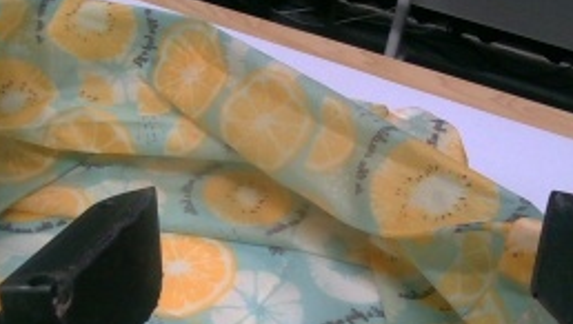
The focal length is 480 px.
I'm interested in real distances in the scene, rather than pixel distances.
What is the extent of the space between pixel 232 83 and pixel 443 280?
0.440 feet

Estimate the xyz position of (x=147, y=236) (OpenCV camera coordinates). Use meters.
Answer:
(-0.025, 0.013, 0.086)

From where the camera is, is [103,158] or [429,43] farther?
[429,43]

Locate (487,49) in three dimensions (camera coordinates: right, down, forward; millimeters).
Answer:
(868, -482, 2091)

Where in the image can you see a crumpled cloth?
(274, 183)

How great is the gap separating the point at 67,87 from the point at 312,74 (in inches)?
7.59

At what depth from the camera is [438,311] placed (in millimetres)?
216

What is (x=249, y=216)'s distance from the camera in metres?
0.250

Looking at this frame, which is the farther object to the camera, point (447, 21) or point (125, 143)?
point (447, 21)

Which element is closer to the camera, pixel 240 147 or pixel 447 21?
pixel 240 147

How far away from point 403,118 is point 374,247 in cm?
6.8

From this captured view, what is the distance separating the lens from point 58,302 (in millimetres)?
62

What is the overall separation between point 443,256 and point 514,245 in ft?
0.084

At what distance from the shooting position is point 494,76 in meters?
1.924

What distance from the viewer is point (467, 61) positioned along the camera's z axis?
1.990 metres

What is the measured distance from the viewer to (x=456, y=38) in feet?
6.978

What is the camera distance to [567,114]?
424mm

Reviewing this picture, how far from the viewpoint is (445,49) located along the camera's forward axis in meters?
2.035
